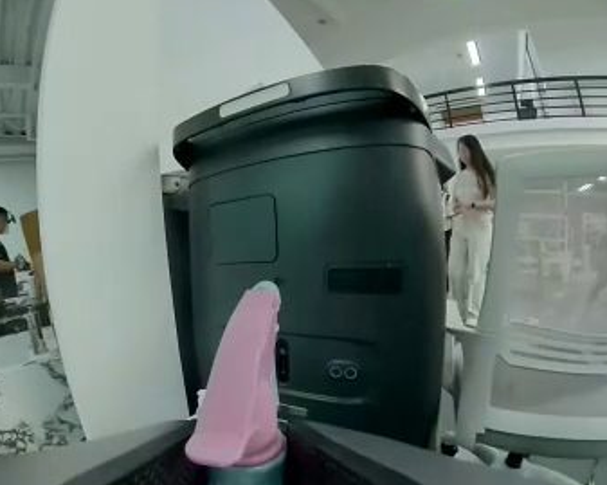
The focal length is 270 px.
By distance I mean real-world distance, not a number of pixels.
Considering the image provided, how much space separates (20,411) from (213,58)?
6.886ft

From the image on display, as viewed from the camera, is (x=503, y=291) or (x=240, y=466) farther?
(x=503, y=291)

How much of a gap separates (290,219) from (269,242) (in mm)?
57

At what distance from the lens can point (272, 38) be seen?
2.20 meters

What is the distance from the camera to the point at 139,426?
16.89 inches

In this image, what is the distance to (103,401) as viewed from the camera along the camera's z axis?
0.38m

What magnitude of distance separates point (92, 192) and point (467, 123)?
602.8 centimetres

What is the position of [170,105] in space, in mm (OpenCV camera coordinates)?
(-720, -809, 1388)

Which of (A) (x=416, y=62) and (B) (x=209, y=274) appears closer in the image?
(B) (x=209, y=274)

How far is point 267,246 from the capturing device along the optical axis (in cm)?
48.6

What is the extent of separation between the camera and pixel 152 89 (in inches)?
20.38

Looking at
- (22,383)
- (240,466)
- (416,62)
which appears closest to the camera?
(240,466)

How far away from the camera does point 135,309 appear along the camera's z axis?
1.522 feet

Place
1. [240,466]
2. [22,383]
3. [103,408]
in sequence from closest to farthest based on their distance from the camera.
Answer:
[240,466]
[103,408]
[22,383]

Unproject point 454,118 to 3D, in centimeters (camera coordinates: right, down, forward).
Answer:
(291.5, -241.0, 496.2)

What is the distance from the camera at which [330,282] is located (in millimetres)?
449

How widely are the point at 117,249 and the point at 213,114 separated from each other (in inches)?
12.10

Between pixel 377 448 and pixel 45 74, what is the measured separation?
0.67m

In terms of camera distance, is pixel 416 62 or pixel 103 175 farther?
pixel 416 62

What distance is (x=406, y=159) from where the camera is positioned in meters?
0.44

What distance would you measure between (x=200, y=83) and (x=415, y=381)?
73.28 inches

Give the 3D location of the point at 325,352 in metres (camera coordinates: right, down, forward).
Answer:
(0.042, 0.188, 0.449)

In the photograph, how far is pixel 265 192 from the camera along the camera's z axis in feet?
1.61
